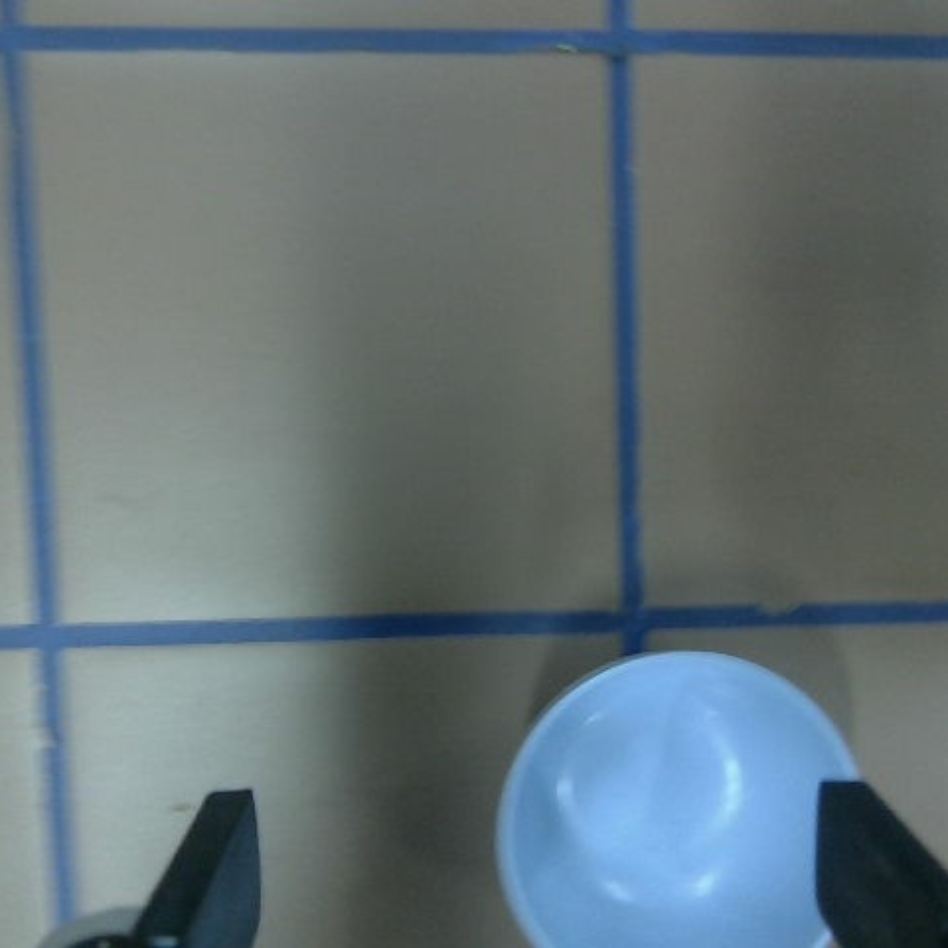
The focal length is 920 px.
### What's the vertical misalignment between the gripper heading and the blue bowl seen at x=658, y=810, seen in the wrist cam, in cm? Reply in plain English.
Target offset 10.7 cm down.

### How far forward must the end effector still travel before its fingertips come level with the blue bowl, in cm? Reply in plain English.
21.4 cm or so.

### Side of the blue bowl with respect to the end effector: left or right? Reply in plain English.
I'd say right.

